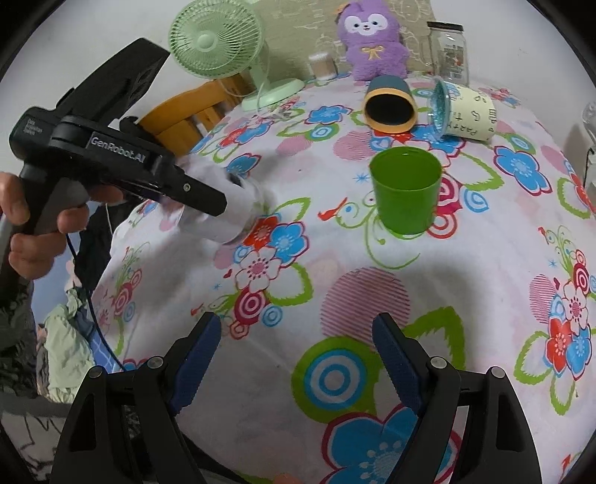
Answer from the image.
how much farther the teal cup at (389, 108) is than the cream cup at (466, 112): 9cm.
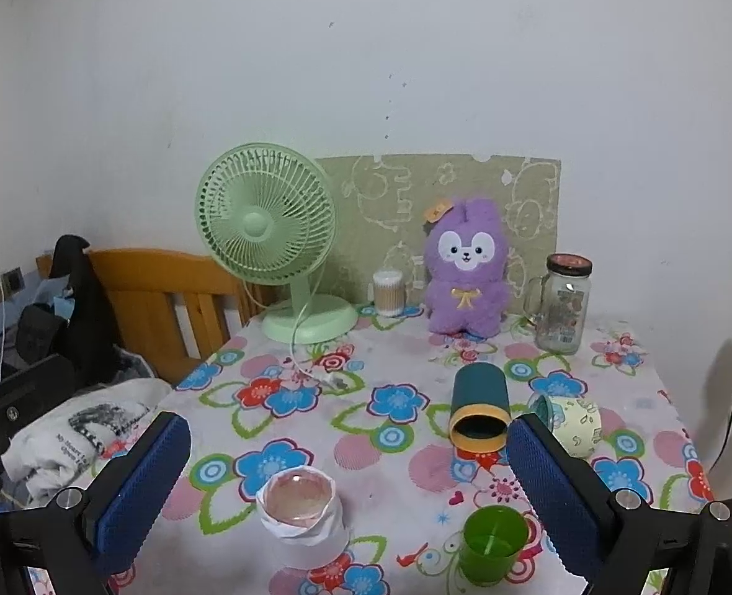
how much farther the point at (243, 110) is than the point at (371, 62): 9cm.
